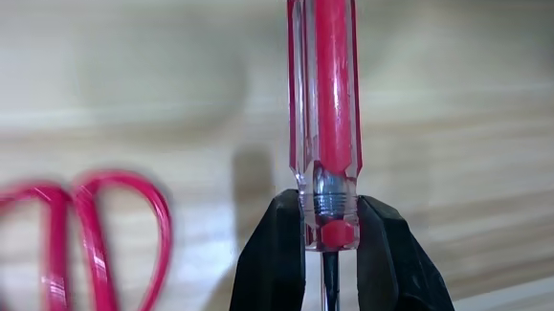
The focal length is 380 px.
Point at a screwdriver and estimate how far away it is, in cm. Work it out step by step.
Position in the image: (323, 104)
Edges: (290, 150), (359, 148)
Apparent span = √((359 − 290)² + (150 − 148)²) = 69 px
Physical span ≈ 2.3 cm
Depth = focal length × physical span ÷ apparent span = 380 × 2.3 ÷ 69 = 12.7 cm
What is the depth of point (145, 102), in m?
0.229
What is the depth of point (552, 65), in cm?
30.1
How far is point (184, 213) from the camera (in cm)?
21.0
